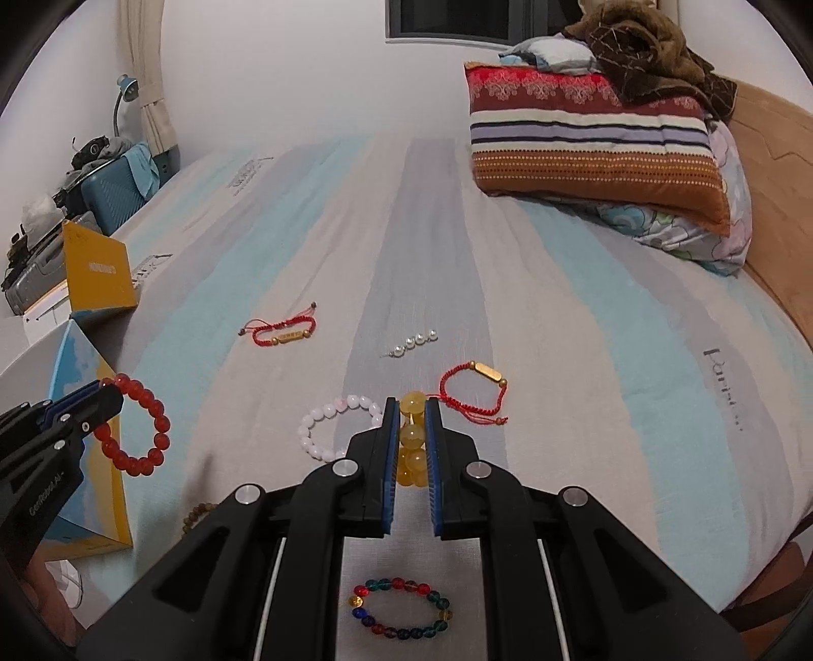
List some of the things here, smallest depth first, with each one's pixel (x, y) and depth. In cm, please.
brown bead bracelet: [202, 509]; 19.0 cm
white bead bracelet: [339, 405]; 27.2 cm
red string bracelet: [477, 415]; 27.3 cm
pearl hair clip: [399, 351]; 31.9 cm
red string bracelet: [256, 326]; 34.8 cm
striped pillow: [533, 131]; 57.6 cm

